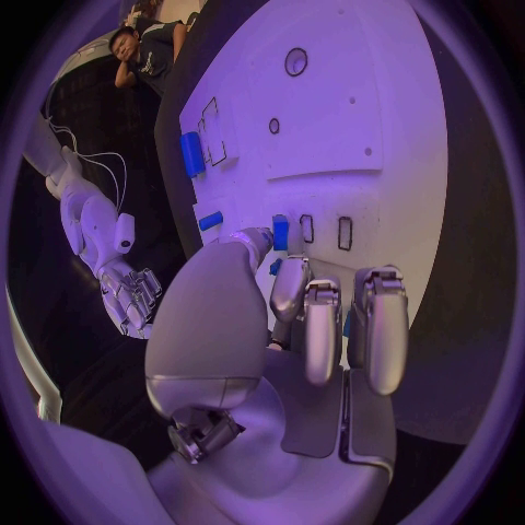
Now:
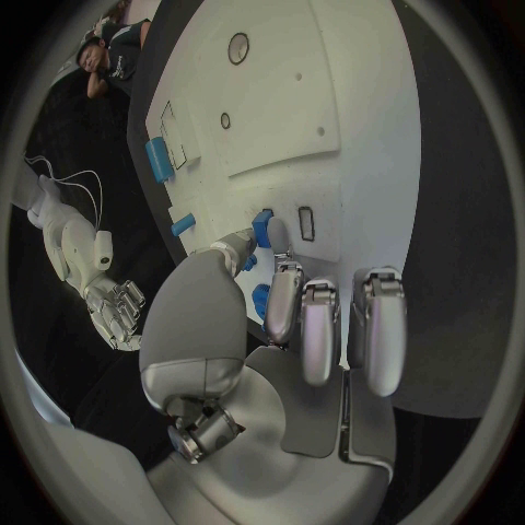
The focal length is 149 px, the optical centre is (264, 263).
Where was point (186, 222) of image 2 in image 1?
[213, 220]
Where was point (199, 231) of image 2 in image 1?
[226, 230]
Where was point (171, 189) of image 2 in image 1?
[198, 186]
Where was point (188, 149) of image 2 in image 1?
[228, 147]
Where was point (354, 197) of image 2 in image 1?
[390, 214]
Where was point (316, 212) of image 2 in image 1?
[356, 224]
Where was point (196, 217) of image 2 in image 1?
[224, 215]
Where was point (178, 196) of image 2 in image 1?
[206, 193]
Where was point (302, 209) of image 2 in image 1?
[342, 219]
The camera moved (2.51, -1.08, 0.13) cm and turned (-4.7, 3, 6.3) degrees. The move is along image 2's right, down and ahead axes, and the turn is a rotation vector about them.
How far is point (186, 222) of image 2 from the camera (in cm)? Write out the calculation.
Match in image 1: (213, 220)
Lens distortion: too large to triangulate
Depth ≈ 20.2 cm
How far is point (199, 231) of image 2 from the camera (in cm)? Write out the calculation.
Match in image 1: (226, 230)
Lens distortion: too large to triangulate
Depth ≈ 22.6 cm
